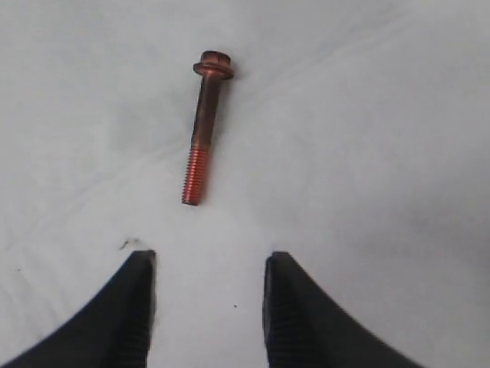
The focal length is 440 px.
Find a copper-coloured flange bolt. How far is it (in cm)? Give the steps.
Position in the image: (204, 132)
Edges: (202, 199), (215, 51)
Apparent size = √((215 - 202)² + (199 - 51)²) = 149 px
Physical size ≈ 7.6 cm
Distance = focal length × physical size / apparent size = 440 × 7.6 / 149 = 22.4 cm
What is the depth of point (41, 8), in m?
0.250
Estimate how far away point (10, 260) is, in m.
0.225
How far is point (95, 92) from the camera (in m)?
0.239
